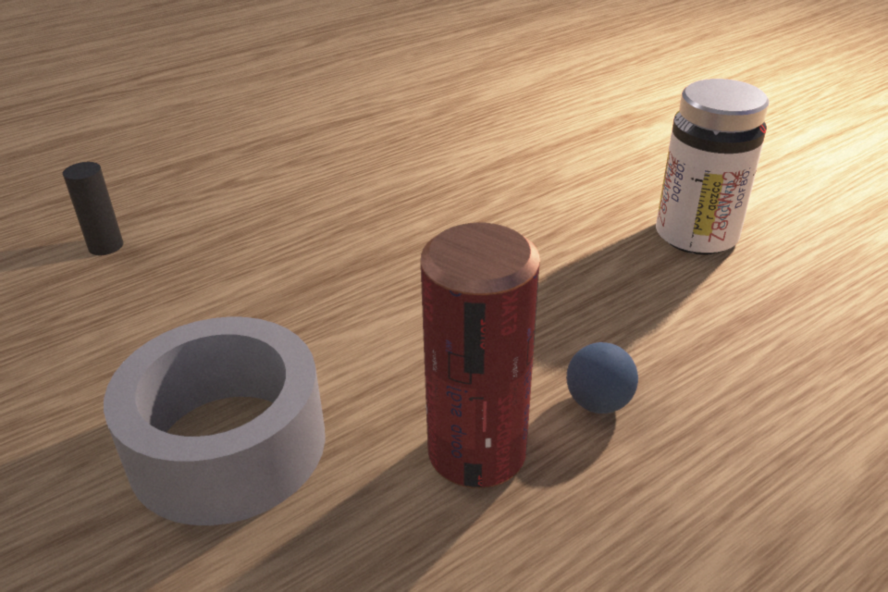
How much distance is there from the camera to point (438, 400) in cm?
39.3

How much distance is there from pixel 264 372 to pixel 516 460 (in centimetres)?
15.2

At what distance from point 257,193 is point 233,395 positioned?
0.24 m

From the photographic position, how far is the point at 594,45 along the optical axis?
91.6cm

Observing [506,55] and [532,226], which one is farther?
[506,55]

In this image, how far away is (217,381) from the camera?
1.546 feet

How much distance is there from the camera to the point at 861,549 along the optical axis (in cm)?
39.2

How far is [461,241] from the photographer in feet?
1.20

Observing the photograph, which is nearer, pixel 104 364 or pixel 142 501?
pixel 142 501

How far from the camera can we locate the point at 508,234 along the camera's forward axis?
371mm

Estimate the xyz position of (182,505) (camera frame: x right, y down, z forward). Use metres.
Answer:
(-0.128, 0.103, 0.400)

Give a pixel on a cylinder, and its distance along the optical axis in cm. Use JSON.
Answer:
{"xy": [93, 207], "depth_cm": 57.7}

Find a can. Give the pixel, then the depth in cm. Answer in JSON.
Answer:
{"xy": [478, 351], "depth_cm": 36.3}

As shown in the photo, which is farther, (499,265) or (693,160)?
(693,160)

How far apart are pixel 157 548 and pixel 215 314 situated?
18.2 cm

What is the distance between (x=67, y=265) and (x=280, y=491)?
0.28 meters

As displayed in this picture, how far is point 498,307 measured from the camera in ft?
1.14

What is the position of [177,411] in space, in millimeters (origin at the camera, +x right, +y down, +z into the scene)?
(-151, 65, 463)

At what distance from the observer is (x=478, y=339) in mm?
359
